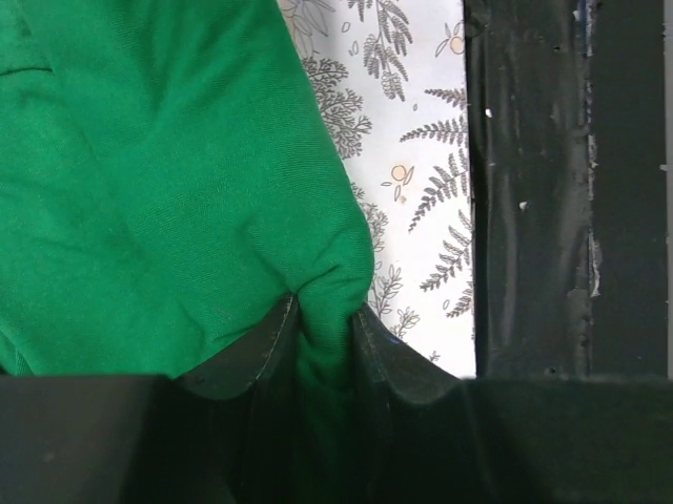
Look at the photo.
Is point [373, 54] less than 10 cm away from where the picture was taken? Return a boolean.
False
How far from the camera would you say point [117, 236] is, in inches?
6.1 in or so.
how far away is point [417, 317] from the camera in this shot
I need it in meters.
Roughly 0.199 m.
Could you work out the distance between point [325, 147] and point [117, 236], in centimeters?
Straight line: 8.6 cm.
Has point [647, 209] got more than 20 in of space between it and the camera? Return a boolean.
False
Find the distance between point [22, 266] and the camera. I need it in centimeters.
The camera is 15.1 cm from point [22, 266].
